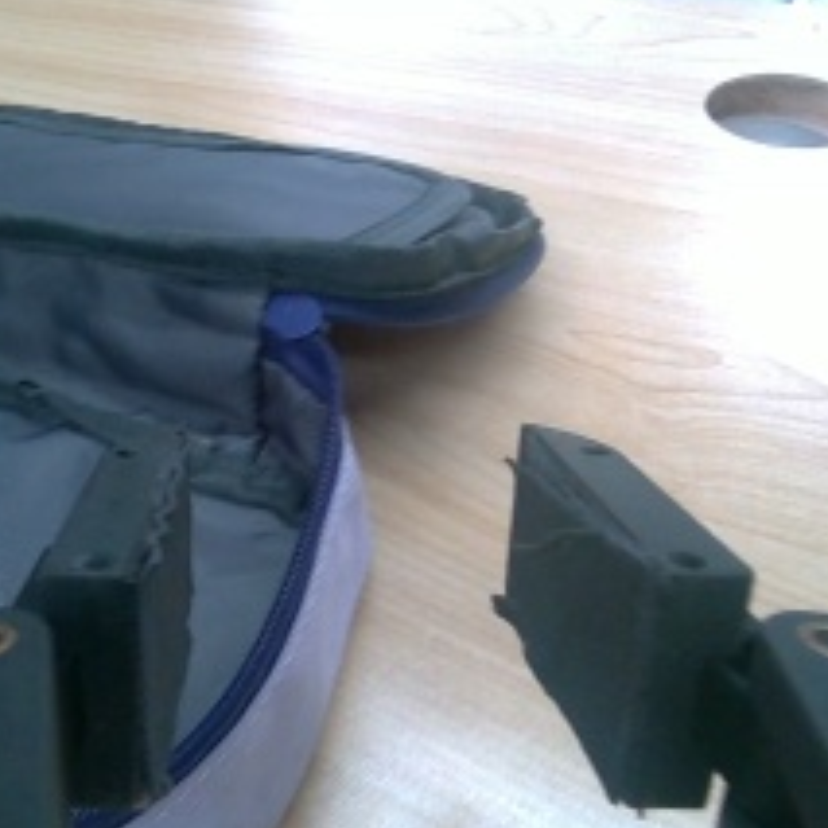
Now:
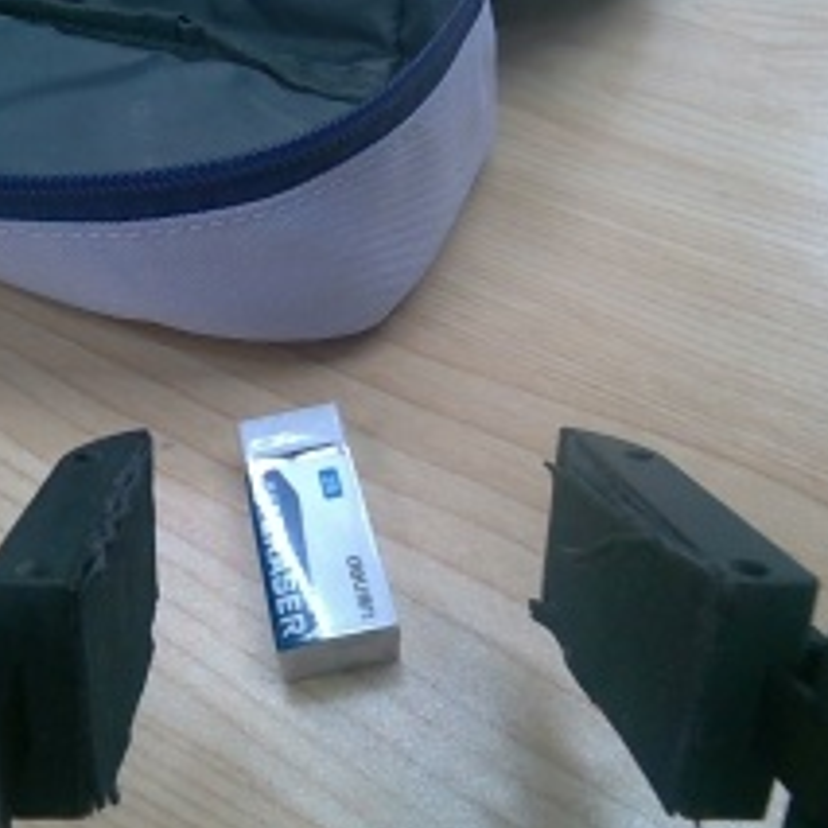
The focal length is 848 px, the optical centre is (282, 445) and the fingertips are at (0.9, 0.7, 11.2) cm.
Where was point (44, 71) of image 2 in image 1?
out of view
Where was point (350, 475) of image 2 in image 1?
out of view
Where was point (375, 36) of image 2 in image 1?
[234, 412]
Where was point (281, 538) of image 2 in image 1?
out of view
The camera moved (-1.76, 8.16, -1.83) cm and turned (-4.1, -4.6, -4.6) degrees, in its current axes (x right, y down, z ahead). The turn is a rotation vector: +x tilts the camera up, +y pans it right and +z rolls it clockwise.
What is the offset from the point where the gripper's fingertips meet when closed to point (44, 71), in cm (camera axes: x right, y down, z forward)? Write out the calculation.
Same point in image 1: out of view, so can't triangulate
Estimated depth ~ 23.4 cm
Right of the camera = (x - centre x) * depth / focal length = (44 - 282) * 23.4 / 848 = -6.6 cm
Down from the camera = (y - centre y) * depth / focal length = (71 - 445) * 23.4 / 848 = -10.3 cm
From the fingertips = (right, down, depth) - fingertips = (-6.6, -10.3, 23.4) - (0.9, 0.7, 11.2) = (-7.5, -11.0, 12.2) cm
Between the fingers? no
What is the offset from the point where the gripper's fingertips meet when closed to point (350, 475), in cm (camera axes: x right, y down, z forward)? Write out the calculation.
Same point in image 1: out of view, so can't triangulate
Estimated depth ~ 13.5 cm
Right of the camera = (x - centre x) * depth / focal length = (350 - 282) * 13.5 / 848 = 1.1 cm
Down from the camera = (y - centre y) * depth / focal length = (475 - 445) * 13.5 / 848 = 0.5 cm
From the fingertips = (right, down, depth) - fingertips = (1.1, 0.5, 13.5) - (0.9, 0.7, 11.2) = (0.2, -0.2, 2.3) cm
Between the fingers? no
